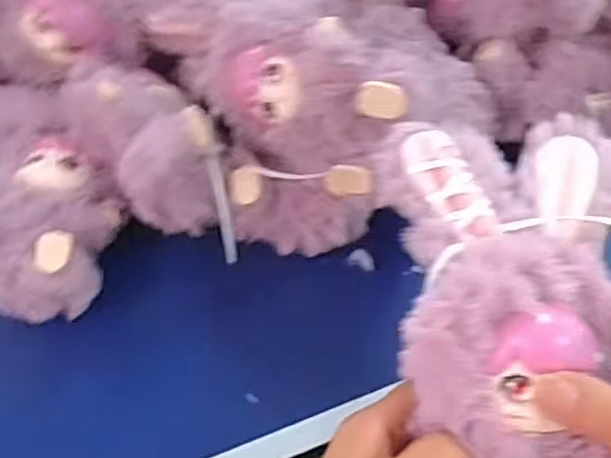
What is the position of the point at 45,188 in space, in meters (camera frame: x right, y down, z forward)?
(-0.167, -0.024, 0.473)

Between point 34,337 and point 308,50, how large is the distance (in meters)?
0.282

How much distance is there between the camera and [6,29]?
50.2 centimetres

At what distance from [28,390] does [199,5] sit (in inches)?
11.41

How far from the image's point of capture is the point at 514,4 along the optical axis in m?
0.443

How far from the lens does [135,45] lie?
0.500m

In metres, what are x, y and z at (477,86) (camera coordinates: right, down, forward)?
(0.124, -0.099, 0.465)

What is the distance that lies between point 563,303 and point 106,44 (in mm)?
370

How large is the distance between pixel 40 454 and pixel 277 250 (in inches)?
8.84

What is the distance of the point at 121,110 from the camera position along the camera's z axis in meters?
0.446

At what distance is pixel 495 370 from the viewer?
10.34 inches

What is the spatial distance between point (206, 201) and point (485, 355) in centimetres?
23.9

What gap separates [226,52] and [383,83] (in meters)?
0.119

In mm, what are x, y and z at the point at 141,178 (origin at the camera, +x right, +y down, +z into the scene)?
(-97, -29, 434)

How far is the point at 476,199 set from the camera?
30.6 cm

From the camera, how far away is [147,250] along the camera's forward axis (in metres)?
0.495

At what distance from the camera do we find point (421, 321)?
277 mm

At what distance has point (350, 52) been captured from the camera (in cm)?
39.3
